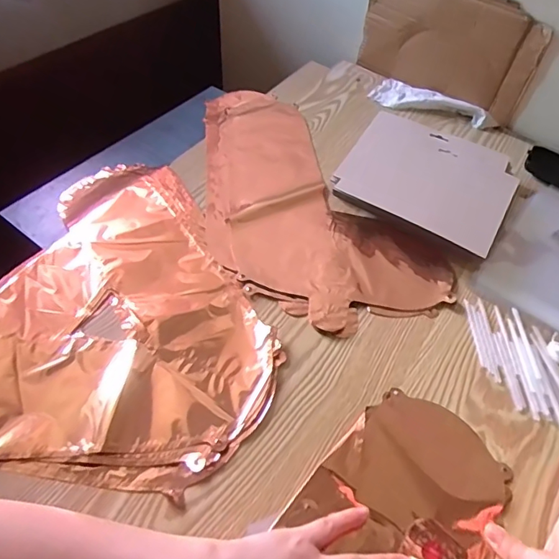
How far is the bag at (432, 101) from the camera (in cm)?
77.4
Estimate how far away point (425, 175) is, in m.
0.608
